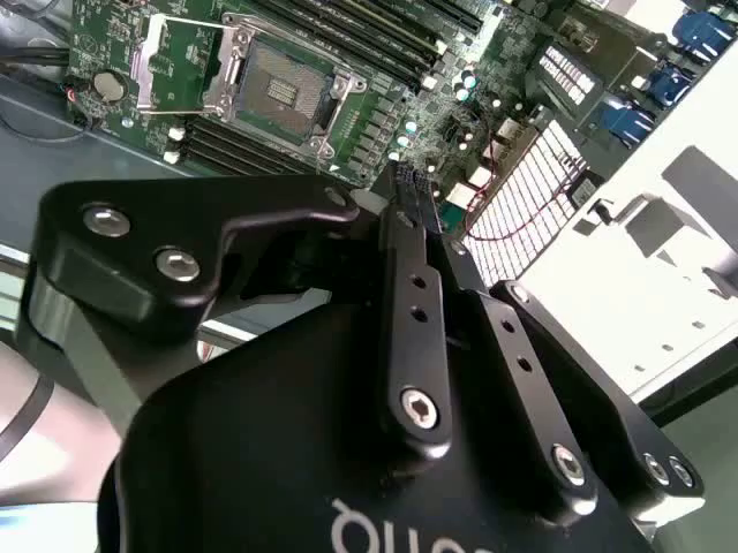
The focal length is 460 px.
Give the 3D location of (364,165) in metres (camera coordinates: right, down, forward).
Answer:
(-0.001, -0.084, 0.353)

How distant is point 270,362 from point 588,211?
0.175m

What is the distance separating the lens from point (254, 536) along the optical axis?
5.1 centimetres

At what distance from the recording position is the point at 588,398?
10.4 centimetres

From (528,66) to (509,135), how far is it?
0.149 ft

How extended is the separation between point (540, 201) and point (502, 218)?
3.8 cm

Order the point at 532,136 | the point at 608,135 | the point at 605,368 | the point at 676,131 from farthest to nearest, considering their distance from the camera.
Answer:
1. the point at 605,368
2. the point at 532,136
3. the point at 608,135
4. the point at 676,131

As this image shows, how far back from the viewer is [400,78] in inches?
12.24

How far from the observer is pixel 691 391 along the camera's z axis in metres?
1.764

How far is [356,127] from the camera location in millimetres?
334

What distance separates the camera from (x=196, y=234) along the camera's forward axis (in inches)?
3.24

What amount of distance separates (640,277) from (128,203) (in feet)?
1.529

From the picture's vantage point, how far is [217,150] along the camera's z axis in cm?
35.1

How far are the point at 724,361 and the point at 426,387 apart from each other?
81.25 inches

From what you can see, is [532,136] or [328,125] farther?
[328,125]

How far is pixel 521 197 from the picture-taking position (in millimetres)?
281

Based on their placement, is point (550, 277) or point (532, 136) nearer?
point (550, 277)

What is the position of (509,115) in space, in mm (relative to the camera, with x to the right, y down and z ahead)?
(99, -111, 317)

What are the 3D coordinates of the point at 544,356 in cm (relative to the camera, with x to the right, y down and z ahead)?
(4.4, 2.0, 11.3)

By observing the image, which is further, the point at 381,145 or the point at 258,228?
the point at 381,145

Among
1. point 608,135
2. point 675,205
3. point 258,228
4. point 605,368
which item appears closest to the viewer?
point 258,228

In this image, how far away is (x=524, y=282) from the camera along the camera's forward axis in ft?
0.743

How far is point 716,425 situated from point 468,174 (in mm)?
1995
